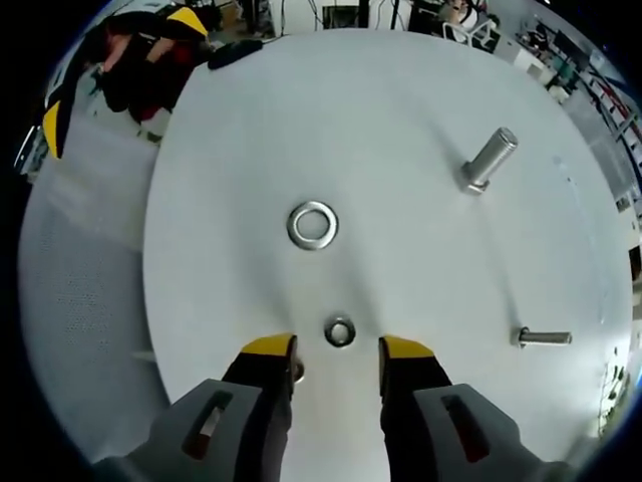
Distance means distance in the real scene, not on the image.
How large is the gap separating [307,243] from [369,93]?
0.600ft

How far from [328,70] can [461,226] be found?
24.5 cm

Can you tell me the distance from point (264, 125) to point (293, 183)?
0.269 ft

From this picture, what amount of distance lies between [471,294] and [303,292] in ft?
0.39

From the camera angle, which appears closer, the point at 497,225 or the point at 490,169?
the point at 490,169

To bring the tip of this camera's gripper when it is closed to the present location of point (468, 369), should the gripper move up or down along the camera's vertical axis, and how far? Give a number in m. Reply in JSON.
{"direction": "down", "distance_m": 0.028}

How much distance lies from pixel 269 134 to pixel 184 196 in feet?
0.32

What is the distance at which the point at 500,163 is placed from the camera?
0.11 m

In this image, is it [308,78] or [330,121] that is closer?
[330,121]

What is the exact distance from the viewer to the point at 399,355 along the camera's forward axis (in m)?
0.08

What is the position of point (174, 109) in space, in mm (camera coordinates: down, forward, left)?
(-206, 208, 235)

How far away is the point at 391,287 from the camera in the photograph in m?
0.13

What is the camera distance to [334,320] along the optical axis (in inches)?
4.97

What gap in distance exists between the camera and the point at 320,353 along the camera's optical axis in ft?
0.39

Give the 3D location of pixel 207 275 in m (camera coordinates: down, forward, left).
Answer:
(0.022, 0.136, 0.089)

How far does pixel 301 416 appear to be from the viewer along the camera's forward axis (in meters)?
0.11

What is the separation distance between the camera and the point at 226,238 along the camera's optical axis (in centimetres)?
14.4

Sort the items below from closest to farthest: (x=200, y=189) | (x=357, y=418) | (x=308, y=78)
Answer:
1. (x=357, y=418)
2. (x=200, y=189)
3. (x=308, y=78)

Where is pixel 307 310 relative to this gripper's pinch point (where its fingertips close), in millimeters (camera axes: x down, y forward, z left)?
(-21, 3, 17)

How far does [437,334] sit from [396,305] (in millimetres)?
37

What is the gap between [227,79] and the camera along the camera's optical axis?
218 mm

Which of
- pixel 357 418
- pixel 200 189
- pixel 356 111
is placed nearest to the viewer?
pixel 357 418

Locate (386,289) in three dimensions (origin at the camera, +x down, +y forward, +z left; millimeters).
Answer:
(28, 131, -37)

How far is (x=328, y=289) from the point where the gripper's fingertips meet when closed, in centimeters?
3.5

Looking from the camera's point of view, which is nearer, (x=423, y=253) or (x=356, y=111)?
(x=423, y=253)

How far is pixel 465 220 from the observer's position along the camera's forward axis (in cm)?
14.3

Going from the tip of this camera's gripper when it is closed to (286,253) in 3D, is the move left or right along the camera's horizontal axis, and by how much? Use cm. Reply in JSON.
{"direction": "left", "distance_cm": 3.2}
